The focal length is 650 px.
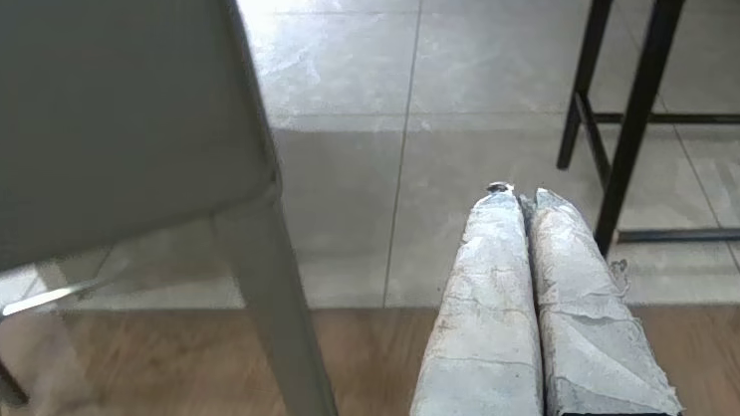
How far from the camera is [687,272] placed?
1.041m

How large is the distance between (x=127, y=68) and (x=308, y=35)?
159.0cm

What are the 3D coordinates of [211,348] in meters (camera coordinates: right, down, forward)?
(-0.241, 0.220, 1.041)

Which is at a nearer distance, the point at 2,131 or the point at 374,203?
the point at 2,131

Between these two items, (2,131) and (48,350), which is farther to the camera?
(48,350)

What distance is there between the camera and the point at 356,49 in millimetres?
1804

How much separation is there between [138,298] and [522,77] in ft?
3.340

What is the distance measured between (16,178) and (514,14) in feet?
5.692

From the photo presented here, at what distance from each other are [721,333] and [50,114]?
0.940 m

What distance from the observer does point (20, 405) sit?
100.0 centimetres

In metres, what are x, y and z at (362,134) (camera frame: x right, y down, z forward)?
(-0.012, -0.160, 1.472)

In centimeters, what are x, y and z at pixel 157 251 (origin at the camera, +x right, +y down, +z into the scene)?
(-37.5, 8.1, 123.3)

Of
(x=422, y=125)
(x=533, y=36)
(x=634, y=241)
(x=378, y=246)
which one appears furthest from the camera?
(x=533, y=36)

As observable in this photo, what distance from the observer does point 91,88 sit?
35.8 cm

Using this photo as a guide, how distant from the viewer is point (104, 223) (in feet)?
1.335

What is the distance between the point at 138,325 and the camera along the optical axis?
3.602 ft

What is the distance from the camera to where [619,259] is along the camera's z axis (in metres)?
1.087

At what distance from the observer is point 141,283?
1.176 meters

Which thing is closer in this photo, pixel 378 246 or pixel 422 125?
pixel 378 246

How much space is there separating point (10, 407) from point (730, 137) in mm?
1416

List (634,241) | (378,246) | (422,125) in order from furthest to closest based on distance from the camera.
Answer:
(422,125), (378,246), (634,241)

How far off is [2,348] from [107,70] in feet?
2.988

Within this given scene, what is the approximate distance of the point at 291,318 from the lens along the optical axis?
0.500 m
